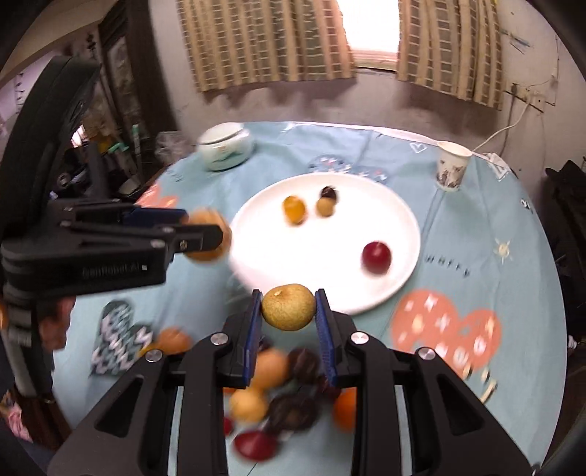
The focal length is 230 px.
[request] What depth does the camera see point (115, 159) at? [inches] Just the number.
[reply] 83.3
[request] More than 2 inches between the camera and the yellow-green pear at pixel (288, 307)? Yes or no?
[reply] Yes
[request] Work out how far point (102, 275) is from the camera's viewpoint. [inches] Just the number.
[reply] 2.5
[request] Of point (371, 297) and point (240, 390), which is a longer way from the camera?
[reply] point (371, 297)
